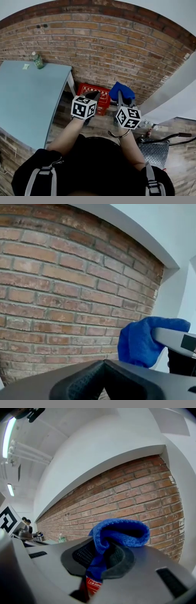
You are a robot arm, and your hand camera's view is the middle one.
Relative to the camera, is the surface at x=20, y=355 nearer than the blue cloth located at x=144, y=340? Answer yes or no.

No

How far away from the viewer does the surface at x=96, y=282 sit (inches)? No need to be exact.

It's 18 inches away.

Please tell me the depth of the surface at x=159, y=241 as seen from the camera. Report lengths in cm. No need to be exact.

Close to 39 centimeters.

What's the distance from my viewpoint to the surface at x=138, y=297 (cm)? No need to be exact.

Somewhere near 57 centimeters.

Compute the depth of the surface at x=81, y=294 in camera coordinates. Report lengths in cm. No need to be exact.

43 centimeters or so.

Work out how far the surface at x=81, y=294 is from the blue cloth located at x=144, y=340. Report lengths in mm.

Roughly 347 millimeters in a straight line.

